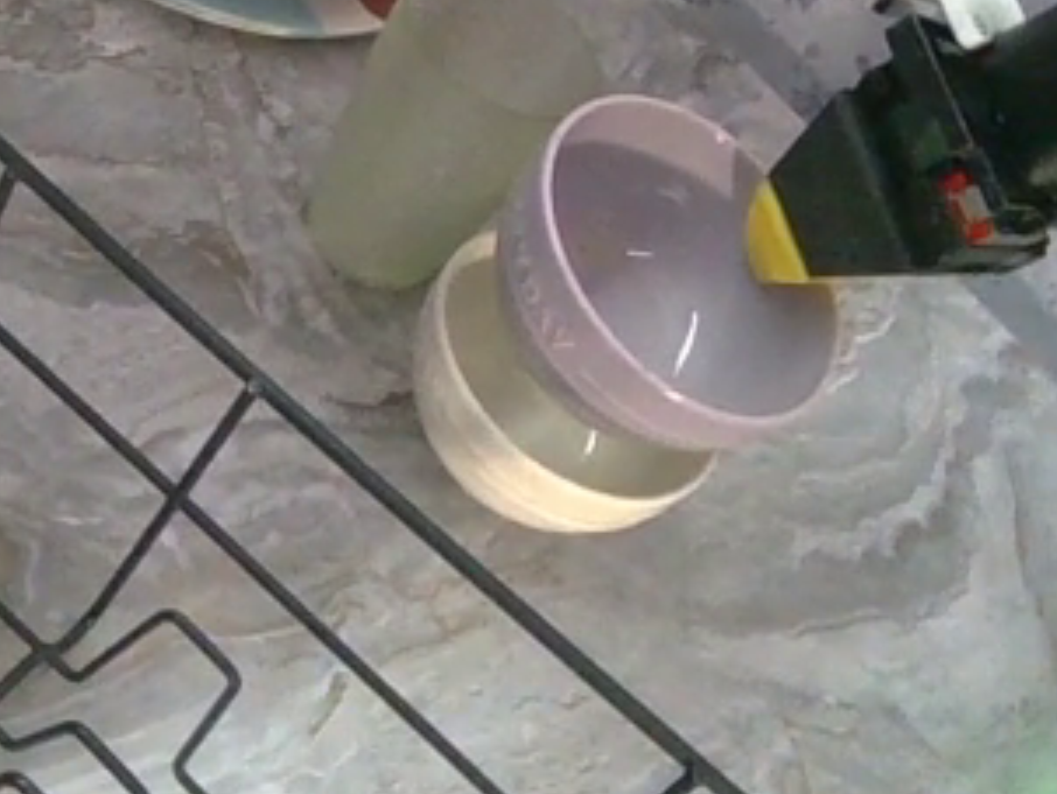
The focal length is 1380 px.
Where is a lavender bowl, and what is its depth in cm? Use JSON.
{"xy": [673, 320], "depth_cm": 45.7}
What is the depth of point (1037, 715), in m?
0.55
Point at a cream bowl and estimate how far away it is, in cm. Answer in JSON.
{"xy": [551, 438], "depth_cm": 44.5}
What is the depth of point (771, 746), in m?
0.48
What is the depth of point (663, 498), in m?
0.46
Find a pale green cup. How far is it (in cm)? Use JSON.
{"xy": [446, 120], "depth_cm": 47.8}
